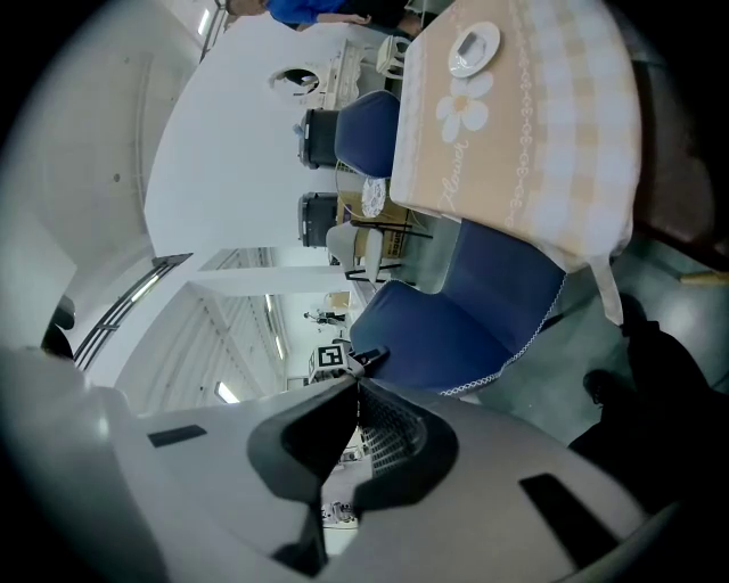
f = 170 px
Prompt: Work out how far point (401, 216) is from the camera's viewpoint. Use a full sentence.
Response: The distance between the lens and point (401, 216) is 5.1 feet.

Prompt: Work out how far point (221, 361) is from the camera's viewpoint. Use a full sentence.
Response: The distance between the lens and point (221, 361) is 7.7 feet.

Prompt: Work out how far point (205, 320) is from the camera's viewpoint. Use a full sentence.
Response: The distance between the lens and point (205, 320) is 6.7 feet.

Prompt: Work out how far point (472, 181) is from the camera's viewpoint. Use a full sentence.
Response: The distance between the lens and point (472, 181) is 0.8 feet.

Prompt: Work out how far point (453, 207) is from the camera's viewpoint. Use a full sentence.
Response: The distance between the lens and point (453, 207) is 1.0 feet.

